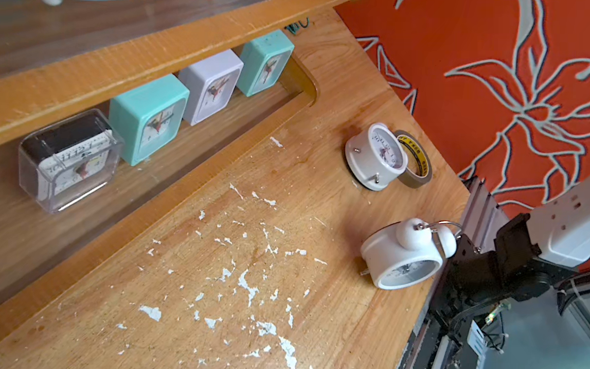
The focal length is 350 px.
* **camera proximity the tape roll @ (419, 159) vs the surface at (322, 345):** The surface at (322, 345).
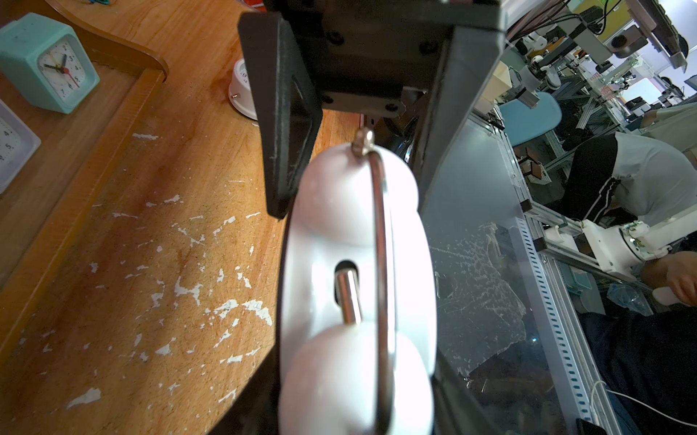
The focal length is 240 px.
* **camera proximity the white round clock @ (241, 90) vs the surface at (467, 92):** The surface at (467, 92).
